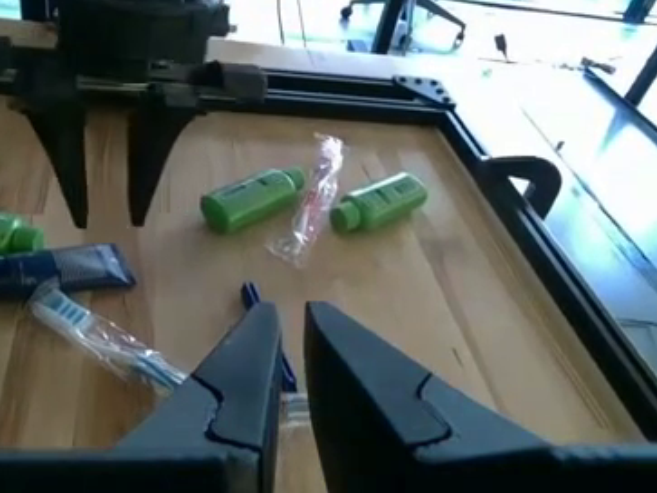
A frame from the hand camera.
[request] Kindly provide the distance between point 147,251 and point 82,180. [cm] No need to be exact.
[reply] Around 13 centimetres.
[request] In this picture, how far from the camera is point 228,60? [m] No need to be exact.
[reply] Around 0.69 metres.
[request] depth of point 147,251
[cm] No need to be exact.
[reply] Around 43 centimetres.
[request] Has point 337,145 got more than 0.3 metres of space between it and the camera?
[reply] Yes.
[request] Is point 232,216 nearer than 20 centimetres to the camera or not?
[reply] No.
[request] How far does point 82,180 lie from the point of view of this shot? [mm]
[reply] Around 305 millimetres.
